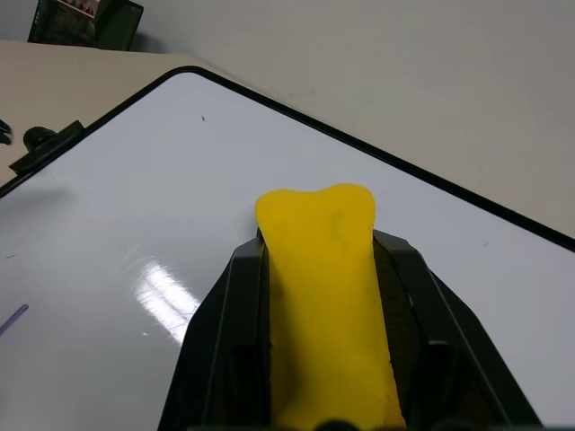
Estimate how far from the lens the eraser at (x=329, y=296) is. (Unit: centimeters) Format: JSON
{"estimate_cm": 8.8}
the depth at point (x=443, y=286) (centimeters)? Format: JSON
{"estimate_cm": 7.7}
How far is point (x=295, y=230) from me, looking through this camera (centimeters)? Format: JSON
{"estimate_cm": 9.8}
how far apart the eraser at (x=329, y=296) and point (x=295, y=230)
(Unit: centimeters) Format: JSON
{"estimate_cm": 2.1}
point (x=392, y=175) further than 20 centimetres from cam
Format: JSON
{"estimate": false}
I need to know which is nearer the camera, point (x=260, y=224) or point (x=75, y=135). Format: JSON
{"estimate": "point (x=260, y=224)"}
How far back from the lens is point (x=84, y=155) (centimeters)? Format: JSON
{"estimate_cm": 13.6}
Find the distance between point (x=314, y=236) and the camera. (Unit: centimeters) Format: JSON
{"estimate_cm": 9.7}
